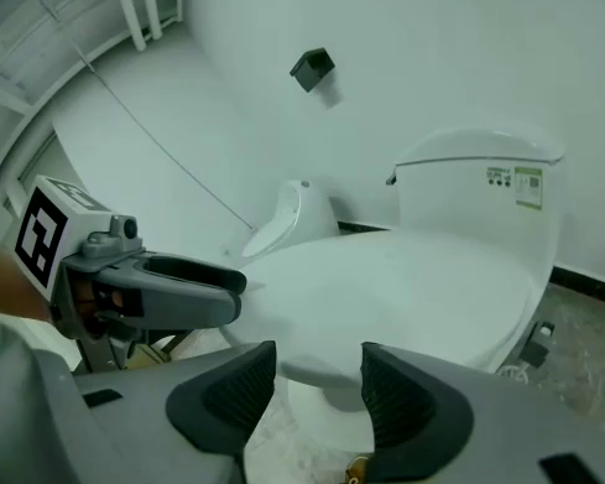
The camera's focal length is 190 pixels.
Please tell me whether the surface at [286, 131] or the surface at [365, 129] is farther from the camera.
The surface at [286, 131].
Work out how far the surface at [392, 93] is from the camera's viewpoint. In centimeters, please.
54 centimeters.
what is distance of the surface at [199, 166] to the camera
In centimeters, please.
151 centimeters.
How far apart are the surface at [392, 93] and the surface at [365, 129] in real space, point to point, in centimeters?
23 centimeters.
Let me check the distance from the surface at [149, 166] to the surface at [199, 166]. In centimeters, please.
46 centimeters.
